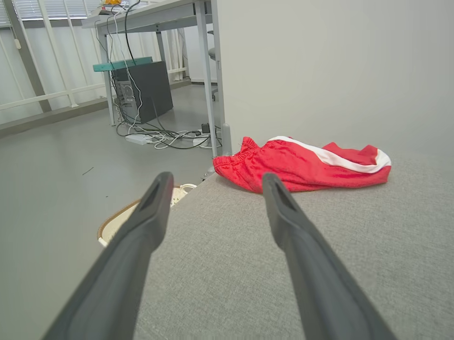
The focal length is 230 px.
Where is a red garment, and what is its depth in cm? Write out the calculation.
Position in the image: (312, 168)
Edges: (214, 166), (390, 161)
Apparent span = √((390 - 214)² + (166 - 161)²) = 176 px
Real span ≈ 26.8 cm
Depth = focal length · real span / apparent span = 230 · 26.8 / 176 = 35.0 cm
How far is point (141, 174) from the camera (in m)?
1.273
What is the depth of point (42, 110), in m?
2.420
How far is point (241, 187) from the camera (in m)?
0.378
